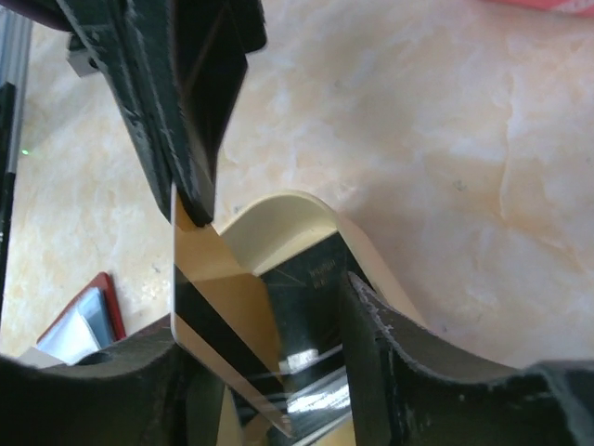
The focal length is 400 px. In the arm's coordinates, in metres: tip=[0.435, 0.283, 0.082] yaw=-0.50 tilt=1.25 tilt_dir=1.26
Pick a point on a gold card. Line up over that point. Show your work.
Gold card: at (214, 308)
Spot straight below the gripper: (287, 281)
Gap right in the image ≈ 0.000 m
Gap up in the image ≈ -0.015 m
Image right, in the arm's axes = (cos(yaw), sin(yaw)) = (cos(-0.50), sin(-0.50)) = (0.878, -0.479)
Image up, in the arm's axes = (-sin(yaw), cos(yaw)) = (0.479, 0.878)
Move = gap right * image right + gap up * image up = 0.000 * (0.878, -0.479) + (-0.015) * (0.479, 0.878) = (-0.007, -0.013) m
New position = tip + move = (0.435, 0.283) + (-0.007, -0.013) = (0.428, 0.270) m
Distance to move = sqrt((-0.007)^2 + (-0.013)^2) = 0.015 m
Already lined up (within 0.02 m)? 0.015 < 0.02, so yes
